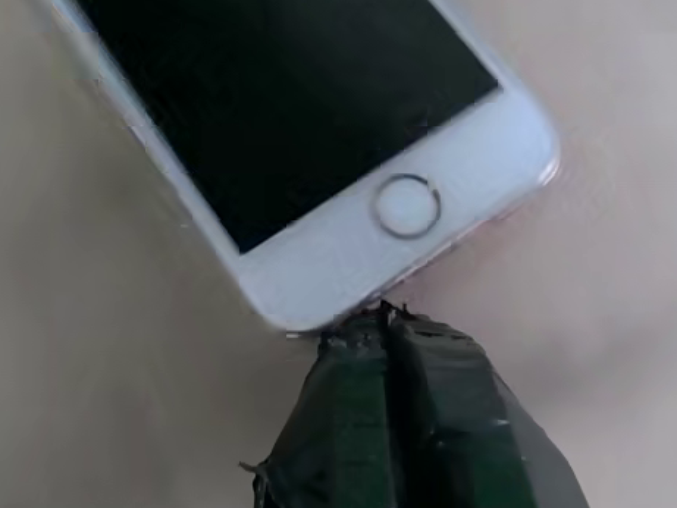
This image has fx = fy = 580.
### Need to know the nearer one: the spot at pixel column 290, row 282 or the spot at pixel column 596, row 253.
the spot at pixel column 290, row 282

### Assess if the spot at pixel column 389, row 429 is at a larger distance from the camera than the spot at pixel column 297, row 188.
no

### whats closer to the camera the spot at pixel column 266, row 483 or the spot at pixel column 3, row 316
the spot at pixel column 266, row 483

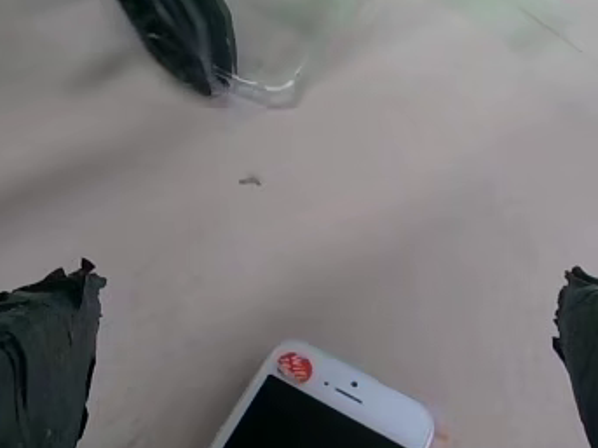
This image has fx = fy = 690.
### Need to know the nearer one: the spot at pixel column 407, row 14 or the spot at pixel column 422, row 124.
the spot at pixel column 422, row 124

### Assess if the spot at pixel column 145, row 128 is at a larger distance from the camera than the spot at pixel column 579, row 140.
no

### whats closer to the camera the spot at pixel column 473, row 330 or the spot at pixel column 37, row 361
the spot at pixel column 37, row 361

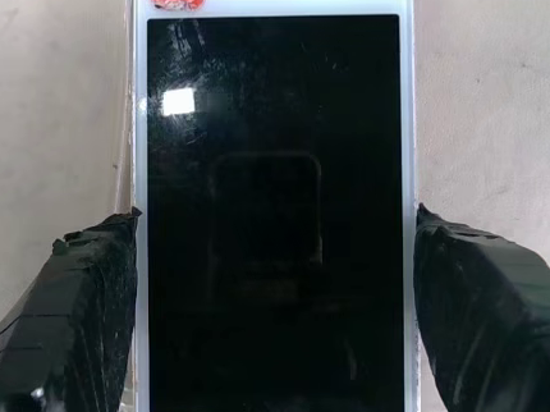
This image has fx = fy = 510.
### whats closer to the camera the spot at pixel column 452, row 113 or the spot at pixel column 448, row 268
the spot at pixel column 448, row 268

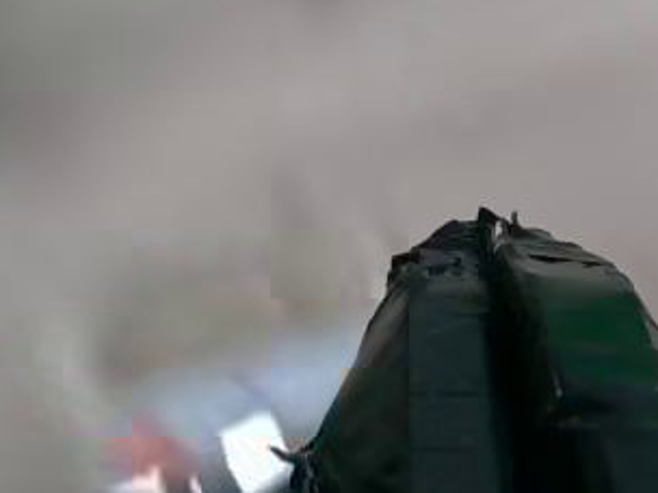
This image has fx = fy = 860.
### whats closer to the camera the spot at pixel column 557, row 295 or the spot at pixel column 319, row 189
the spot at pixel column 557, row 295

